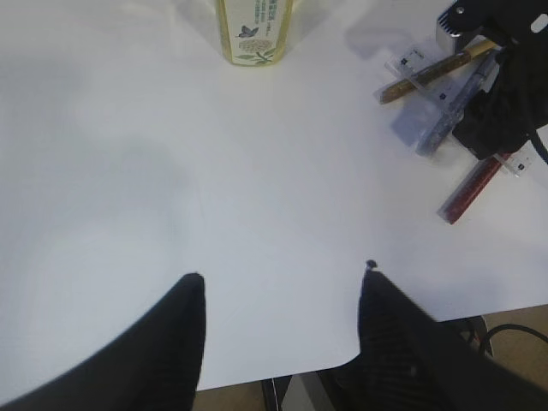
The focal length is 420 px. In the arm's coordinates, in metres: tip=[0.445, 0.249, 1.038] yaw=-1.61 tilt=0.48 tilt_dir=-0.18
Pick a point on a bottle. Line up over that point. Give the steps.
Bottle: at (253, 25)
Where the gripper would land: (256, 256)
Error right in the picture ≈ -0.006 m
Error up in the picture ≈ 0.180 m
Picture right, in the arm's axes = (cos(yaw), sin(yaw)) = (cos(-1.61), sin(-1.61)) = (-0.039, -0.999)
Picture up, in the arm's axes = (-sin(yaw), cos(yaw)) = (0.999, -0.039)
Move = error right × picture right + error up × picture up = -0.006 × (-0.039, -0.999) + 0.180 × (0.999, -0.039) = (0.180, -0.001) m
New position = tip + move = (0.445, 0.249) + (0.180, -0.001) = (0.625, 0.248) m
Distance to move = √(0.180² + (-0.001)²) = 0.180 m
Lined up already (within 0.02 m)? 0.180 ≥ 0.02, so no
